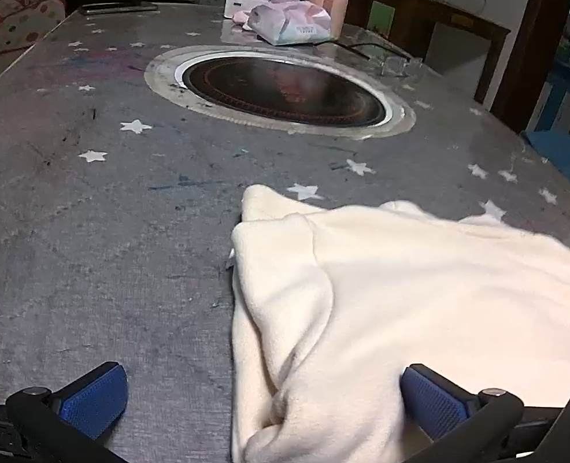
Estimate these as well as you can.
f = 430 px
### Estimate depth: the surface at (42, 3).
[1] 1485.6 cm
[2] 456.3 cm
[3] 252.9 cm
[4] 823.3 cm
3

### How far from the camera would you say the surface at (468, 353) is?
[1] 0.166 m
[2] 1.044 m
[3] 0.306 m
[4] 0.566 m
1

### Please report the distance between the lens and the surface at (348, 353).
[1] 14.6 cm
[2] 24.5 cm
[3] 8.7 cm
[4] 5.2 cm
1

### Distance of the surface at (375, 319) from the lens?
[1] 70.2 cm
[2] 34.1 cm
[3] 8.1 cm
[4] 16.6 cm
4

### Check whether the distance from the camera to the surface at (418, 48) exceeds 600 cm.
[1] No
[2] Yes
1

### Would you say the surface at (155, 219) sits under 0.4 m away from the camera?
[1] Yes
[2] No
1

